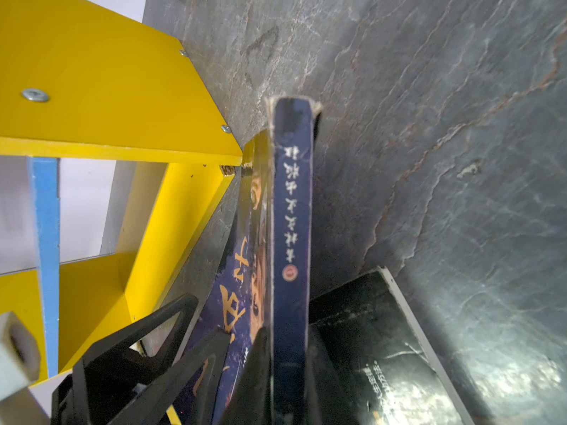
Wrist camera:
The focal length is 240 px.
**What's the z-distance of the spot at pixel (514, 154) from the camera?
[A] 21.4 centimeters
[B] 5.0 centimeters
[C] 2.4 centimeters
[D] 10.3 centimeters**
D

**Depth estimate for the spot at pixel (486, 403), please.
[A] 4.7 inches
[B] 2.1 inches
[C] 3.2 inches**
A

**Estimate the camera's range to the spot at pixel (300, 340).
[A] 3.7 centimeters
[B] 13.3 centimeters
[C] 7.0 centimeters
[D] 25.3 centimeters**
C

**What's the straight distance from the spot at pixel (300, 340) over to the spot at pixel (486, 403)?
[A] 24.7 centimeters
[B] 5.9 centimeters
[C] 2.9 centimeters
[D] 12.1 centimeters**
D

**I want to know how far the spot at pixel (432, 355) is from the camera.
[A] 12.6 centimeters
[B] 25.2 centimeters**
A

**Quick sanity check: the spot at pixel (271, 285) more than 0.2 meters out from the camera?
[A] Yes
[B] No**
B

